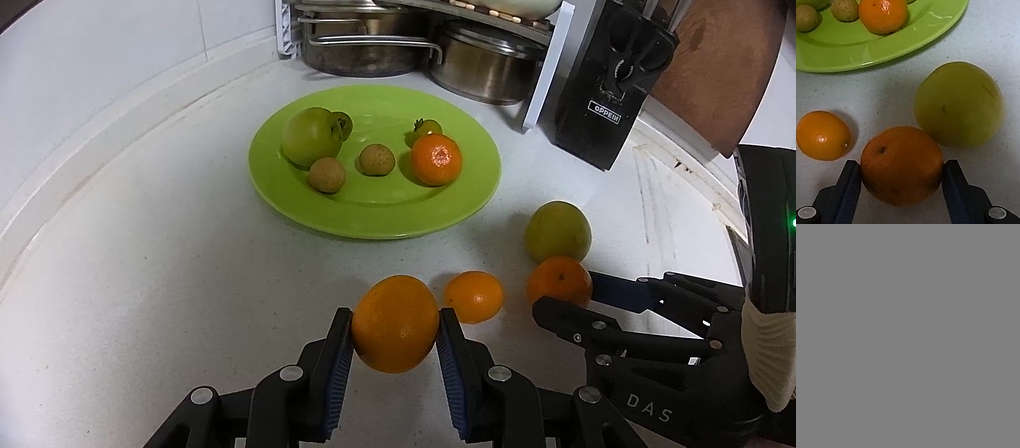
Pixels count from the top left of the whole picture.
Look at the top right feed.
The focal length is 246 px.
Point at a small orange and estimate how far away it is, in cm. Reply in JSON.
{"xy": [823, 135], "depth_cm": 13.7}
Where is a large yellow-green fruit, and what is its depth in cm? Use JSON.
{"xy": [958, 105], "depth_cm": 11.5}
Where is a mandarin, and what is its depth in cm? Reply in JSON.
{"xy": [883, 10], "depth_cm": 18.5}
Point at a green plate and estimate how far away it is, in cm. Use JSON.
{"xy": [818, 61], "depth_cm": 18.4}
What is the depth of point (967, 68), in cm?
12.3
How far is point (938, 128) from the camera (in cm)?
12.0
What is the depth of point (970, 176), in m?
0.14
